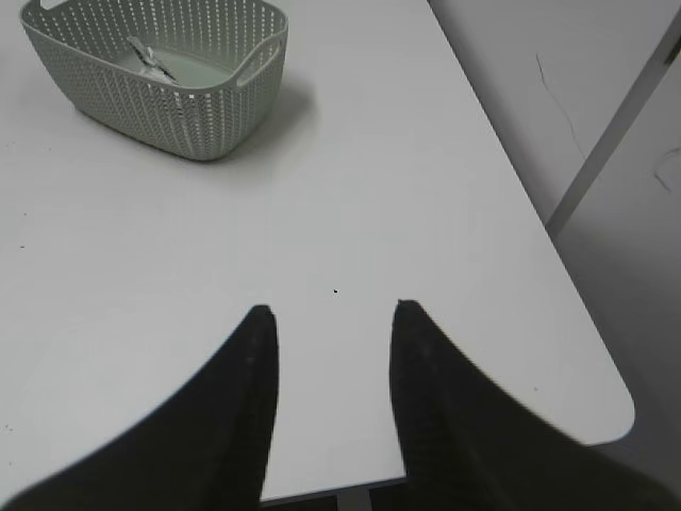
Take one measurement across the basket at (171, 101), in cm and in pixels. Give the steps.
Physical size ~ 19.5 cm
Edges: (54, 80), (281, 80)
Size in pixels = 281 - 54 = 227 px
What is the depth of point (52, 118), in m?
0.492
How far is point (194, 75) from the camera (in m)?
0.543
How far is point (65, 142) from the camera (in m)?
0.474
